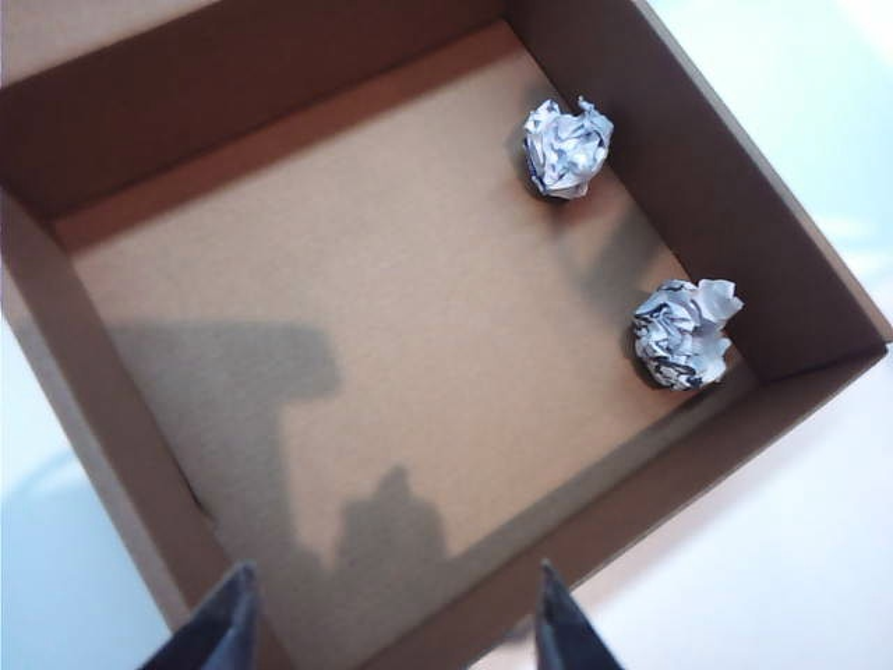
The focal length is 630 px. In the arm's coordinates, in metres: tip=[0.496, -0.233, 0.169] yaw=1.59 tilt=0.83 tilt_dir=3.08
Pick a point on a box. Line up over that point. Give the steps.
Box: at (329, 356)
Spot straight below the gripper: (392, 566)
Error right in the picture ≈ -0.027 m
Error up in the picture ≈ 0.071 m
Picture right, in the arm's axes = (cos(yaw), sin(yaw)) = (cos(1.59), sin(1.59)) = (-0.019, 1.000)
Picture up, in the arm's axes = (-sin(yaw), cos(yaw)) = (-1.000, -0.019)
Move = error right · picture right + error up · picture up = -0.027 · (-0.019, 1.000) + 0.071 · (-1.000, -0.019) = (-0.070, -0.028) m
Target = tip + move = (0.496, -0.233) + (-0.070, -0.028) = (0.426, -0.261) m
Distance to move = √((-0.070)² + (-0.028)²) = 0.075 m
Lined up before moving (within 0.02 m)? 0.075 ≥ 0.02, so no
